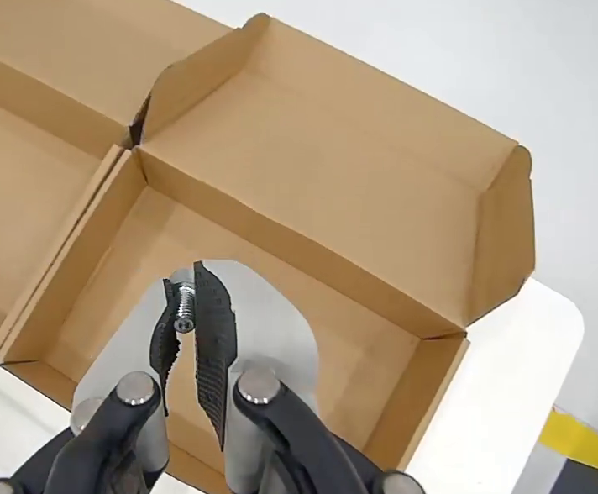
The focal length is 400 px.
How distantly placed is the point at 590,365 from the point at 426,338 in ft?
3.583

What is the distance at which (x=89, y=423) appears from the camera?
7.0cm

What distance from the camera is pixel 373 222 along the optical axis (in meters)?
0.377

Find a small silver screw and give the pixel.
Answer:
(181, 311)

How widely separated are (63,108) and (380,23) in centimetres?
118.9

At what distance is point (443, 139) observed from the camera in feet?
1.598

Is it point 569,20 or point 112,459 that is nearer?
point 112,459

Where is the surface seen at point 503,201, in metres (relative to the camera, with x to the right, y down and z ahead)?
(0.196, -0.044, 0.441)

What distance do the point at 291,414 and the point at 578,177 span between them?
1.473 m

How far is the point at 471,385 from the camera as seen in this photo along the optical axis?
39.9cm

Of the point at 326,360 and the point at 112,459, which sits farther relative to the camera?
the point at 326,360

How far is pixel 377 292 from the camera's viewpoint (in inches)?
14.06

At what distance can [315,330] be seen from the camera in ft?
1.258

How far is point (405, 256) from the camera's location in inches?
14.35

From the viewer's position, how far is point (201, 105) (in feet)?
1.319

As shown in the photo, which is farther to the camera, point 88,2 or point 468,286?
point 88,2

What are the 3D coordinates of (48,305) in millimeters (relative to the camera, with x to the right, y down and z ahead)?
(-218, 49, 308)

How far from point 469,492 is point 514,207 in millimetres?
267
